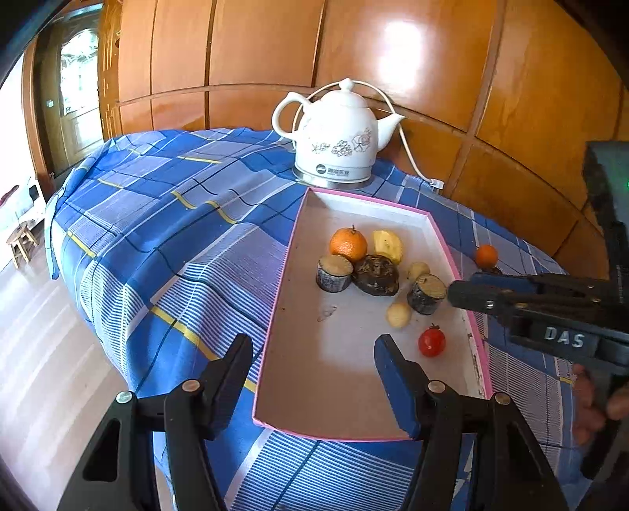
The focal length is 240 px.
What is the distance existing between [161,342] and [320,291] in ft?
0.53

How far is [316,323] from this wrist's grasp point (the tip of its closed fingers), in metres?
0.08

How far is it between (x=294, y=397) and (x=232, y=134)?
709 mm

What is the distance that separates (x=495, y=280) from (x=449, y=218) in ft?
1.01

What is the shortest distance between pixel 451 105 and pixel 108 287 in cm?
67.4

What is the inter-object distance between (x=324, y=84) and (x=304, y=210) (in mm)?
411

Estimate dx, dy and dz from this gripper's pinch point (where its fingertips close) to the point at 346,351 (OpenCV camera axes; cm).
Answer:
(2.9, 3.0, 6.5)

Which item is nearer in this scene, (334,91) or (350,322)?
(350,322)

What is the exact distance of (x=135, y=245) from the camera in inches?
9.77

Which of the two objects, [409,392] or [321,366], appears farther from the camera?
[321,366]

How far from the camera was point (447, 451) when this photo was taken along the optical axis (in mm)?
45

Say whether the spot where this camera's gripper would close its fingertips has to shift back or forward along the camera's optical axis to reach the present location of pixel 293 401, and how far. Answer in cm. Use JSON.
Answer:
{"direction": "forward", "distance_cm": 3.0}

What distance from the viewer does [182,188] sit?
13.03 inches

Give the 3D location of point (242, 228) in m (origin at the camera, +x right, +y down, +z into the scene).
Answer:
(-0.084, -0.054, 0.277)

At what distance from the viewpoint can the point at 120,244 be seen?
0.24 metres

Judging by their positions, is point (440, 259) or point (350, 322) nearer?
point (350, 322)

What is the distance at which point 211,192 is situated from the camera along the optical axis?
0.35 m

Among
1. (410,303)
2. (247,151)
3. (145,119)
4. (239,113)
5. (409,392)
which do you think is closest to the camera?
(409,392)

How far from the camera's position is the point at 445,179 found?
0.48 metres

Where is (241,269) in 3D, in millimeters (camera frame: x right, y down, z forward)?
(-70, -5, 233)

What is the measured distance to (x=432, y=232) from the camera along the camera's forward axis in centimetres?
30.6

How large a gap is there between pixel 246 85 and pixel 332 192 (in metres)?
0.52

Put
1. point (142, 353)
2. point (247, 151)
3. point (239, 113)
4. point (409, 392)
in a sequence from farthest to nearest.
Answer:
point (239, 113) → point (247, 151) → point (142, 353) → point (409, 392)

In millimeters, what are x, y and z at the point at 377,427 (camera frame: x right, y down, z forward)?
(49, 117, 152)

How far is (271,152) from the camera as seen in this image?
47.2 cm

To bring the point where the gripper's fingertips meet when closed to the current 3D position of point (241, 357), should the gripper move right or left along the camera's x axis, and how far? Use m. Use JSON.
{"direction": "left", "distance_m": 0.031}

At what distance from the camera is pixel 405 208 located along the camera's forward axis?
33.1 cm
